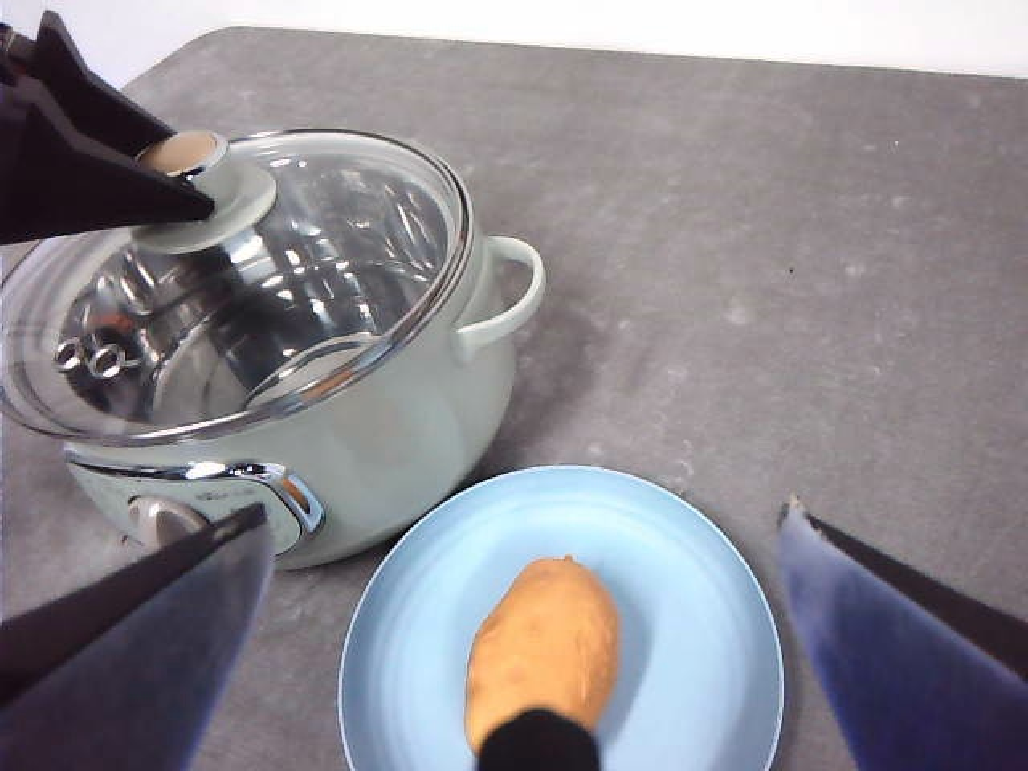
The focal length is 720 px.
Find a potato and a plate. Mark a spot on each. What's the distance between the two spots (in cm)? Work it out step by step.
Potato: at (543, 649), depth ≈ 29.7 cm
Plate: at (697, 697), depth ≈ 32.7 cm
Offset across the image ≈ 7.7 cm
Depth offset = 32.7 − 29.7 = 3.0 cm
Distance = √(offset across the image² + depth offset²) = √(7.7² + 3.0²) = 8.3 cm
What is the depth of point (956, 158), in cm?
54.5
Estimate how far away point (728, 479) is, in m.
0.402
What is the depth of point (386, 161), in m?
0.410
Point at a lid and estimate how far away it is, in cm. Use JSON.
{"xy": [155, 333], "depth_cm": 42.7}
